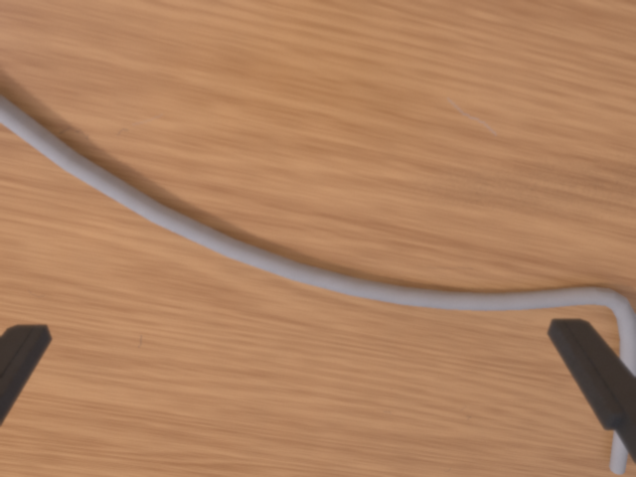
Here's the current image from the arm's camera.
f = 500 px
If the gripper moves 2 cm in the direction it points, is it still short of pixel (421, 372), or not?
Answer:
Yes
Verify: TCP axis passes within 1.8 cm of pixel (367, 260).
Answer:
No
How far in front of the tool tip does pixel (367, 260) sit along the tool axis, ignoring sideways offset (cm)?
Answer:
5.8
